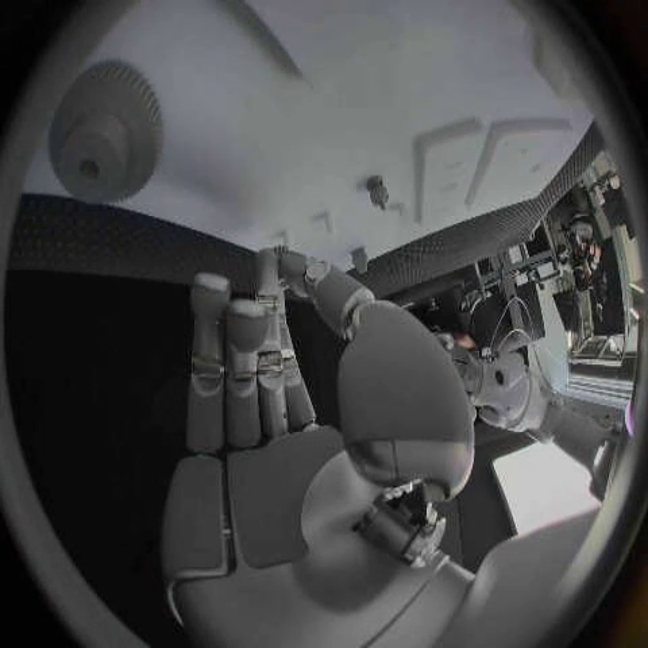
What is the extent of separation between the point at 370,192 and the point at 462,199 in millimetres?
120

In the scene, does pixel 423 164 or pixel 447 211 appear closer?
pixel 423 164

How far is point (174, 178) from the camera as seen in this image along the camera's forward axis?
71 mm

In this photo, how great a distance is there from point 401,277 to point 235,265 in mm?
396

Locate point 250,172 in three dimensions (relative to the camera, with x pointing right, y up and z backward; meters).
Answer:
(-0.041, 0.073, -0.091)

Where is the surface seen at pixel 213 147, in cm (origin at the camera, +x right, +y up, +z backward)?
(-5.4, 7.2, -6.7)

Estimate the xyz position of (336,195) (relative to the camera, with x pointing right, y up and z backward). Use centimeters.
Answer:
(1.4, 8.1, -12.9)

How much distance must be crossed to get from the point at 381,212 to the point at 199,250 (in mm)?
176

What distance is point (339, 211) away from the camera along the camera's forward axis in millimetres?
148

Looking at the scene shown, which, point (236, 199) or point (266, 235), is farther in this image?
point (266, 235)

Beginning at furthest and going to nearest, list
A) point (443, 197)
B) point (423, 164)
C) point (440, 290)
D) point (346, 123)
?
point (440, 290), point (443, 197), point (423, 164), point (346, 123)

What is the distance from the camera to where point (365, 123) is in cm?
7.6

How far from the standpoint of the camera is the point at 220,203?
10.3cm

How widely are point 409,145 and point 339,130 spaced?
5.1 cm

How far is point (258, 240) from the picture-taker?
0.516 feet

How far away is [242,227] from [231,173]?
0.162 ft

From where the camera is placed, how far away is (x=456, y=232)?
23.7 cm

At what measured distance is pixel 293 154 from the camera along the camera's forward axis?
88mm

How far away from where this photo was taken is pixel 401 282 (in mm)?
502

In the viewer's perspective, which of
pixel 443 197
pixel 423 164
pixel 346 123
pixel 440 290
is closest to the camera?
pixel 346 123

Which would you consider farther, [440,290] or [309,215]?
[440,290]

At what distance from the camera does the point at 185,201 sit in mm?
89

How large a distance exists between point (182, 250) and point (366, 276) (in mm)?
316
